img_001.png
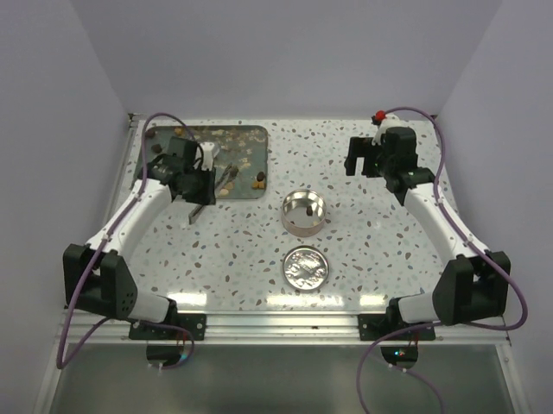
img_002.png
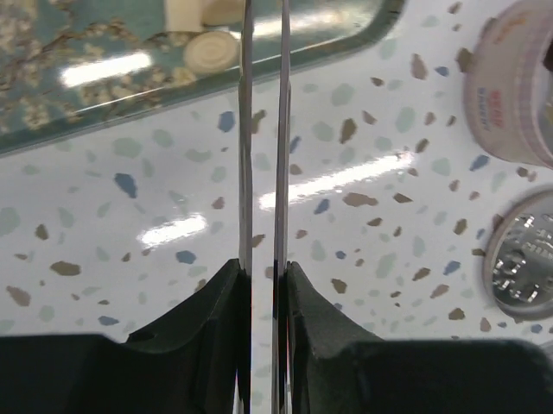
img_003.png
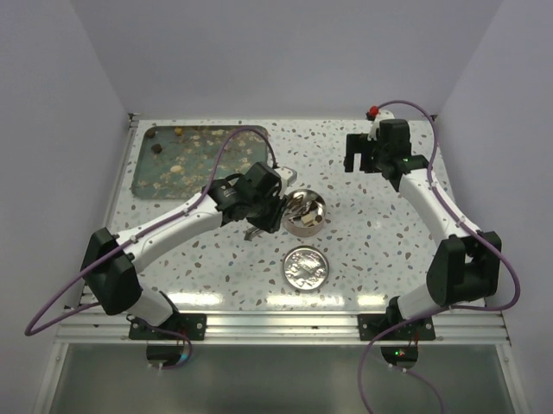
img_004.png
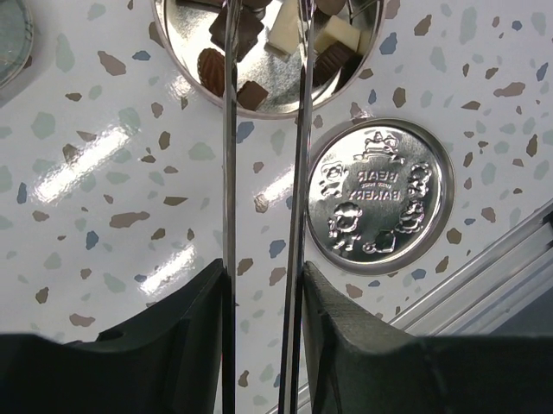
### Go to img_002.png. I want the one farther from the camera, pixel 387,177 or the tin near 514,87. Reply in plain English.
That would be pixel 387,177.

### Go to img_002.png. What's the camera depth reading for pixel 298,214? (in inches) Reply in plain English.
The depth is 11.1 inches.

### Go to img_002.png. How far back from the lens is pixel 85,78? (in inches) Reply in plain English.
Approximately 8.8 inches.

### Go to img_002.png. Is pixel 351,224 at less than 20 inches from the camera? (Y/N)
Y

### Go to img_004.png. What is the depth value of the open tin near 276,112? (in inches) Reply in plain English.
Its depth is about 9.7 inches.

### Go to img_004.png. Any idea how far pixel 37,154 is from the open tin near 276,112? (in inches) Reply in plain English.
~7.0 inches

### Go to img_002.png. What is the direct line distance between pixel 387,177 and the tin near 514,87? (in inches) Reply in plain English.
roughly 4.2 inches

